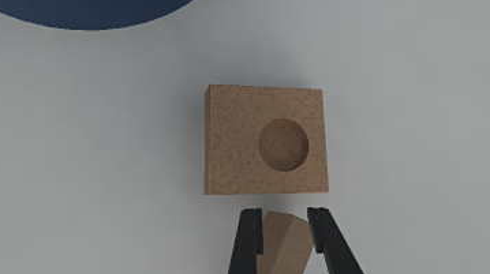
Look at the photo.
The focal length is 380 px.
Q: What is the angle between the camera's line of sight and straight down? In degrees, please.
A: 15
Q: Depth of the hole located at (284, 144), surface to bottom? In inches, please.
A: 0.4
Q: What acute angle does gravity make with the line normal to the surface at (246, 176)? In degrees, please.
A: 0
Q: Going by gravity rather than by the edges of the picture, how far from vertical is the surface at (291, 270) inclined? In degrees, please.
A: 90
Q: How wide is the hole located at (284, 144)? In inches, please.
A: 1.2
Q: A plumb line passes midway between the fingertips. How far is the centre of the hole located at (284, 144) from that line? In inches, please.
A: 1.6
